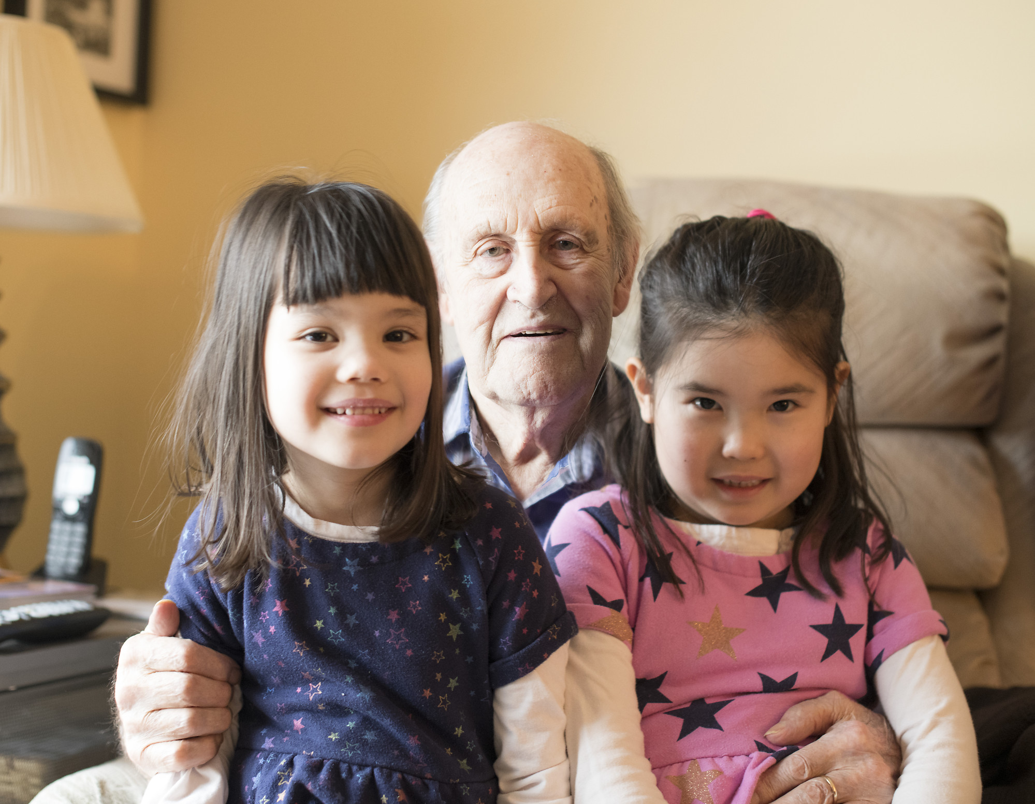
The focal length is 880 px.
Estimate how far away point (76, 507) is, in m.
1.77
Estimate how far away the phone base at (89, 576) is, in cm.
179.3
